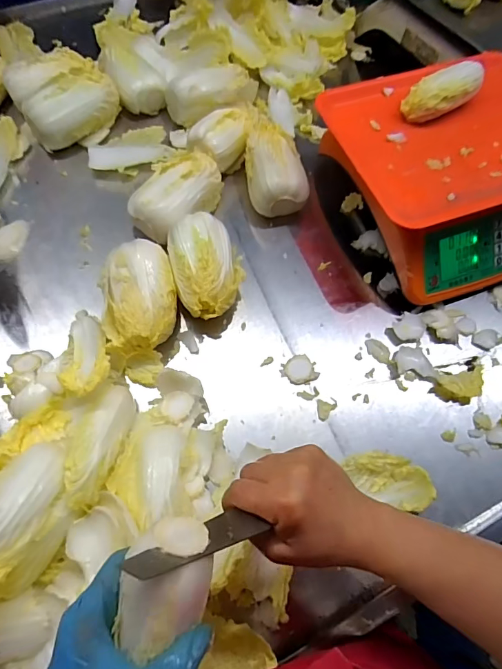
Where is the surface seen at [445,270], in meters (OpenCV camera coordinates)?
(0.236, -0.078, 0.506)

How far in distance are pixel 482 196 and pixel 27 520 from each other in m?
0.56

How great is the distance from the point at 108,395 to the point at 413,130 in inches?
18.74

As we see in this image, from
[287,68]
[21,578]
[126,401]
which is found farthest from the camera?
[287,68]

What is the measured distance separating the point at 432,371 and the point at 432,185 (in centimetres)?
21.4

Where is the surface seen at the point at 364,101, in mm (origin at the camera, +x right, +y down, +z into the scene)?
(144, -296, 529)

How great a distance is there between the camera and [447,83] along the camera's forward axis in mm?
485

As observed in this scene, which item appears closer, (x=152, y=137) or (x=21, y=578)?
(x=21, y=578)

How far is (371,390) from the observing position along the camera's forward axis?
0.49m

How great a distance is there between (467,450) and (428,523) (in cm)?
18.1

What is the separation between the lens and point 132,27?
0.73m

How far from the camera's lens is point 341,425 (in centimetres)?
46.8

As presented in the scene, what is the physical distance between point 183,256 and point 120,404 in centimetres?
17.6

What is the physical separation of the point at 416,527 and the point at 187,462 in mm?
225

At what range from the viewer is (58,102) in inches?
22.28

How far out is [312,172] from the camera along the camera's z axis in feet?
2.10

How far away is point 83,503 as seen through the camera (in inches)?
14.91

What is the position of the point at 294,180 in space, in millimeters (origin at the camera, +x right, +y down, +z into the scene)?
(56, -199, 537)

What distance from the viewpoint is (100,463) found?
1.280ft

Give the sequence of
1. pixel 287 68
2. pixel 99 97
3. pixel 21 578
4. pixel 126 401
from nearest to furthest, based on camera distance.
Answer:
pixel 21 578 < pixel 126 401 < pixel 99 97 < pixel 287 68

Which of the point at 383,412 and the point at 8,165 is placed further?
the point at 8,165

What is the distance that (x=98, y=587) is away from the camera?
25.1cm

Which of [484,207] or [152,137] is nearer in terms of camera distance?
[484,207]
